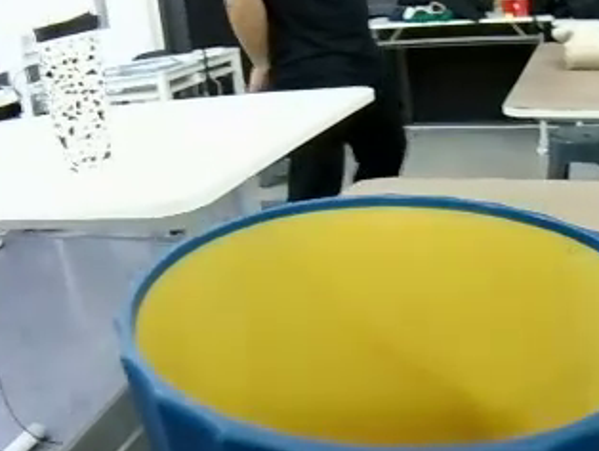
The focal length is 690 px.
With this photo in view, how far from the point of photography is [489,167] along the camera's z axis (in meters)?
3.430

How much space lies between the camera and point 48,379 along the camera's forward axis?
2.061 metres

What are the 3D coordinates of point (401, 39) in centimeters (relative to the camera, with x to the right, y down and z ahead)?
(59.6, -113.6, 406.5)

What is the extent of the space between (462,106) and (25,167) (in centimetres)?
361.5

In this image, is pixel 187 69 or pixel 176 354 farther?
pixel 187 69

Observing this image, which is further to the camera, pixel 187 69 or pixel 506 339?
pixel 187 69

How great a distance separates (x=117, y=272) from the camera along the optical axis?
2.823 meters

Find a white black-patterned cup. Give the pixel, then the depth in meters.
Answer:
[77,96], 0.781 meters

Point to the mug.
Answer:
[418,438]

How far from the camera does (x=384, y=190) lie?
0.575m

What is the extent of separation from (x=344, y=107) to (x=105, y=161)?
35.6 centimetres

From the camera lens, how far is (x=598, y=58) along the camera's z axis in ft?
5.430

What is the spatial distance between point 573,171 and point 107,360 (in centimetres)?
206.3

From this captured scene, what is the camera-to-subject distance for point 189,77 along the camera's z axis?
3.841 meters

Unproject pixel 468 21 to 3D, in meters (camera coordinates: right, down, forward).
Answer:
(0.965, -1.214, 3.875)

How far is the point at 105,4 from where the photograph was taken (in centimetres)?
500.6

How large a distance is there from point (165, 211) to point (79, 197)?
0.141m

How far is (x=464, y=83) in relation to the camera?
162.90 inches
